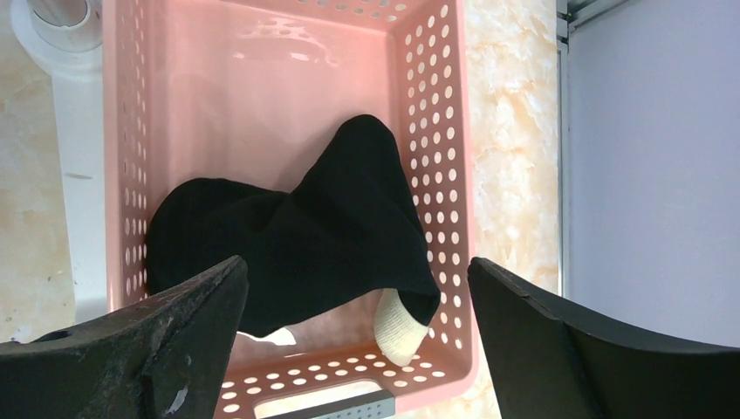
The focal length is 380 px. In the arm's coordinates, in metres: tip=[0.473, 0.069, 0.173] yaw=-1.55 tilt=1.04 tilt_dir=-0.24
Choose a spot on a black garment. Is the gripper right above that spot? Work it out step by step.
Black garment: pixel (327, 239)
Spot straight below the gripper: (310, 261)
Offset right in the image ~ 0.009 m
Offset up in the image ~ 0.012 m
Image right, in the arm's axes = (cos(yaw), sin(yaw)) = (cos(-1.55), sin(-1.55)) = (0.021, -1.000)
Image up, in the arm's axes = (-sin(yaw), cos(yaw)) = (1.000, 0.021)
Move = offset right * image right + offset up * image up = 0.009 * (0.021, -1.000) + 0.012 * (1.000, 0.021) = (0.012, -0.009) m
New position = tip + move = (0.473, 0.069) + (0.012, -0.009) = (0.485, 0.060) m
Distance to move = sqrt(0.012**2 + (-0.009)**2) = 0.015 m
Lined up (within 0.02 m)? 0.015 < 0.02, so yes
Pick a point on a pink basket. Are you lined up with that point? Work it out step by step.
Pink basket: pixel (240, 76)
Spot straight below the gripper: (310, 261)
Offset right in the image ~ -0.038 m
Offset up in the image ~ 0.134 m
Image right, in the arm's axes = (cos(yaw), sin(yaw)) = (cos(-1.55), sin(-1.55)) = (0.021, -1.000)
Image up, in the arm's axes = (-sin(yaw), cos(yaw)) = (1.000, 0.021)
Move = offset right * image right + offset up * image up = -0.038 * (0.021, -1.000) + 0.134 * (1.000, 0.021) = (0.133, 0.041) m
New position = tip + move = (0.473, 0.069) + (0.133, 0.041) = (0.606, 0.110) m
Distance to move = sqrt(0.133**2 + 0.041**2) = 0.139 m
Lined up (within 0.02 m)? 0.139 >= 0.02, so no
